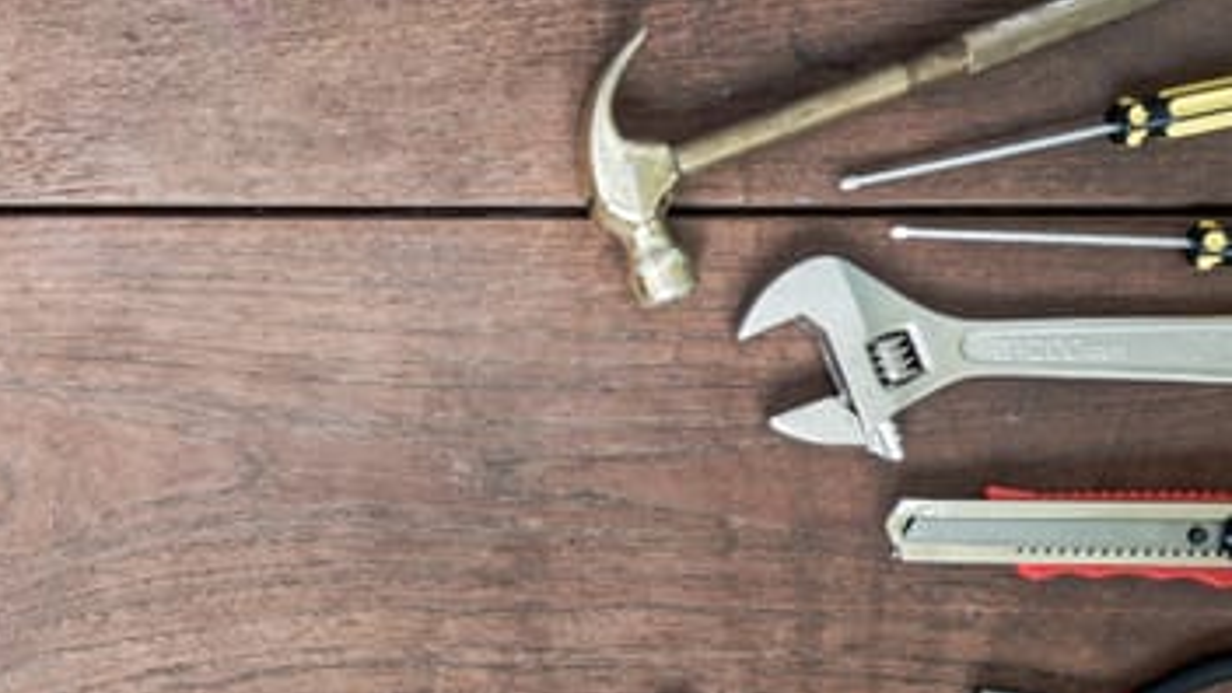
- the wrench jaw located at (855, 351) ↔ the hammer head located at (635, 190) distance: 80 millimetres
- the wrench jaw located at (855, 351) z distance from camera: 844 millimetres
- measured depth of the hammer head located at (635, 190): 830 millimetres
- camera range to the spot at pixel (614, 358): 858 millimetres
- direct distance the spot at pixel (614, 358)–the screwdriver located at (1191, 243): 171 millimetres
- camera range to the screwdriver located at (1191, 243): 849 millimetres
